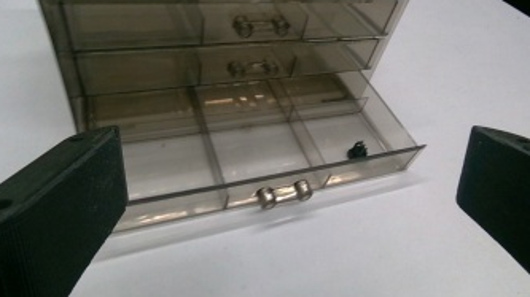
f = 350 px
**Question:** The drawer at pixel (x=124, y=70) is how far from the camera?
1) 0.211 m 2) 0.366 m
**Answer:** 1

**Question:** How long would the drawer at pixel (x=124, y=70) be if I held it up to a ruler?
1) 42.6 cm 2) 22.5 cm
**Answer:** 2

